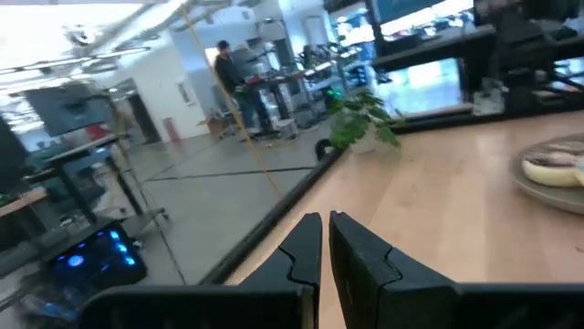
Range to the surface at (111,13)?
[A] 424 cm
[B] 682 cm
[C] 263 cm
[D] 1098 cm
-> [A]
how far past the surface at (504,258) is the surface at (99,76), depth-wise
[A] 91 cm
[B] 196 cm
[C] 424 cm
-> [C]
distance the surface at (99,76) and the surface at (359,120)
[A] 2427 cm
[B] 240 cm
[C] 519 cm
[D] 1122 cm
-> [C]
